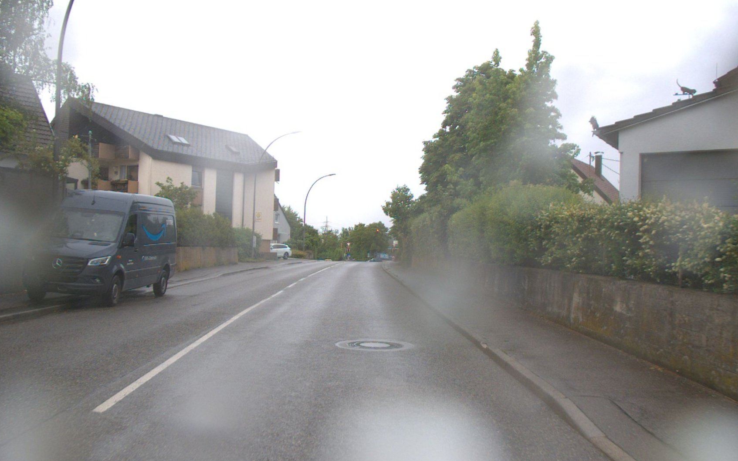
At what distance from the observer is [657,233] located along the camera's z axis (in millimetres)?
8682

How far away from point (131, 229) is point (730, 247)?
552 inches

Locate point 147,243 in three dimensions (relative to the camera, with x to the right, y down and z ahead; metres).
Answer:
(-5.68, 0.31, 17.97)

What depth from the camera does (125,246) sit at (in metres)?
16.4

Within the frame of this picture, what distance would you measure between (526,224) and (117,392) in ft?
31.4

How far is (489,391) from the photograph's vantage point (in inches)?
283

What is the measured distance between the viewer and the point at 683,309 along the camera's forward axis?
26.0ft

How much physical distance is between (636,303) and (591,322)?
163 cm

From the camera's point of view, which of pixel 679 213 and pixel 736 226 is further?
pixel 679 213

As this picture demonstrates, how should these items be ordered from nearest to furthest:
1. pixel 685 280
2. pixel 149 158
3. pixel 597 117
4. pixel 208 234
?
pixel 685 280 → pixel 597 117 → pixel 208 234 → pixel 149 158

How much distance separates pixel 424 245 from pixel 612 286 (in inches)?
978

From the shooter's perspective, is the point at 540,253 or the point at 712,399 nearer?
the point at 712,399

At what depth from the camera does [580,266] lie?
11701mm

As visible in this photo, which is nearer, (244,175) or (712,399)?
(712,399)

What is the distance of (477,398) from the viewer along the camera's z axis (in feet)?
22.4

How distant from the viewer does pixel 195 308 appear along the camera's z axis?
15689 millimetres

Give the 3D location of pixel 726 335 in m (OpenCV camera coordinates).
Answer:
(3.52, 0.99, 6.97)

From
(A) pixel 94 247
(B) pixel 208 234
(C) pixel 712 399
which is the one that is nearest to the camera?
(C) pixel 712 399

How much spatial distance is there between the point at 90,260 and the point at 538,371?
11155 millimetres

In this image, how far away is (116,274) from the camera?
51.8 feet

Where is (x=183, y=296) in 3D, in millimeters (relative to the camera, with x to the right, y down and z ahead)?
(-5174, 1761, 19536)

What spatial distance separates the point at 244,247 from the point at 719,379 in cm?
4932

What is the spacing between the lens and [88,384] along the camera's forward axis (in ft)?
24.3
